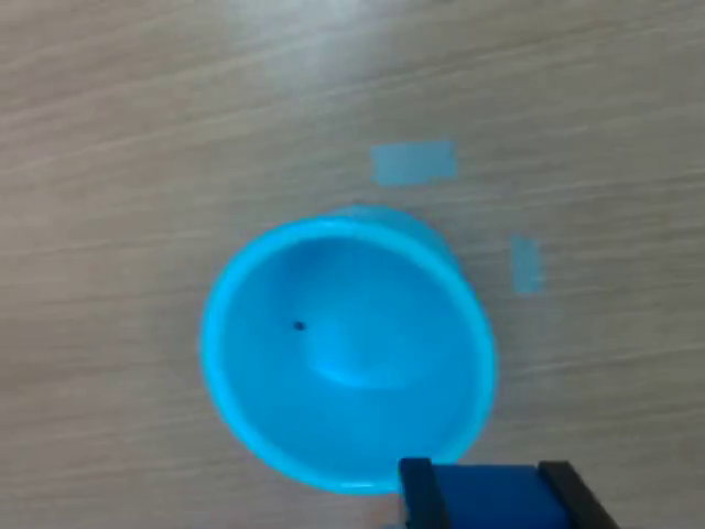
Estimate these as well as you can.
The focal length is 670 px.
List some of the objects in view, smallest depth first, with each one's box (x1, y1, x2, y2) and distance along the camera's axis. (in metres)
- blue tape piece: [370, 140, 457, 186], 0.277 m
- blue tape piece: [511, 235, 543, 295], 0.282 m
- blue plastic cup: [202, 206, 496, 494], 0.299 m

